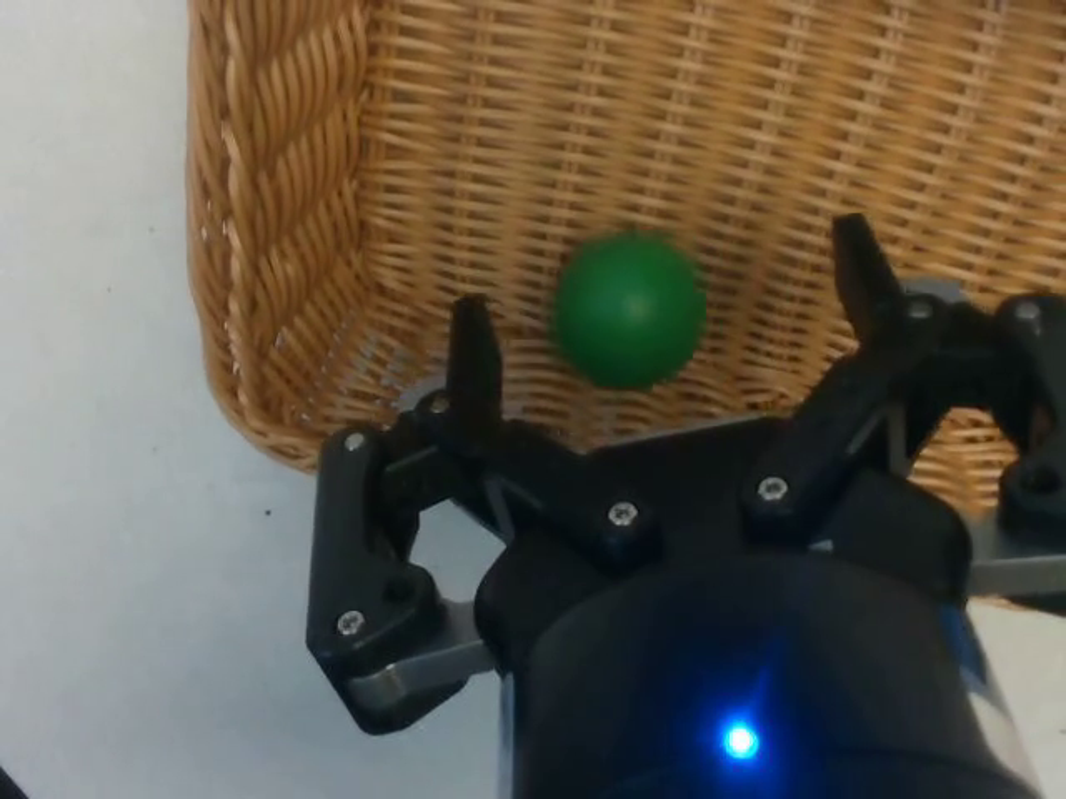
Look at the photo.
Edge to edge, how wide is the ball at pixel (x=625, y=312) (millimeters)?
43 millimeters

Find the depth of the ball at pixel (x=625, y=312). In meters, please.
0.279 meters

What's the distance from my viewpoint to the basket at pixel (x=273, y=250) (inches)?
10.6 inches

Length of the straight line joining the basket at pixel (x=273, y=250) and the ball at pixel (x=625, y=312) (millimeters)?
96 millimeters

